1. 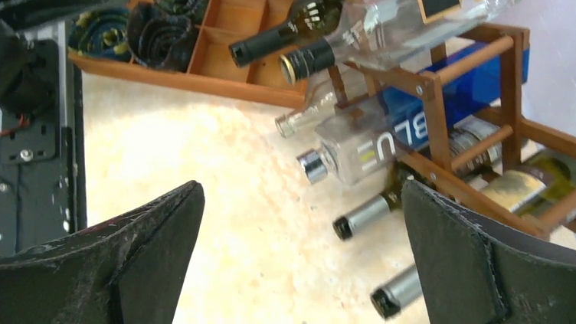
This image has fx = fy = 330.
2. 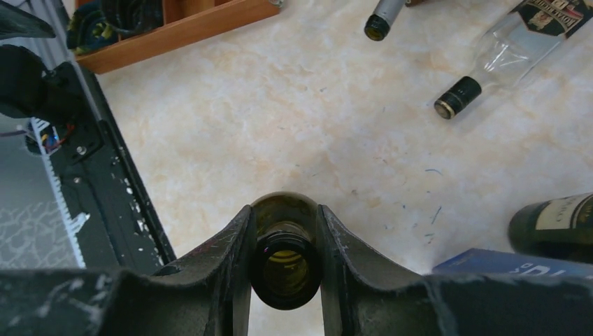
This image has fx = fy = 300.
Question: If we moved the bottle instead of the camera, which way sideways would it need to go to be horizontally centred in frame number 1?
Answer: left

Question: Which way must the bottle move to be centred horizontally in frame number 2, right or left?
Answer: left

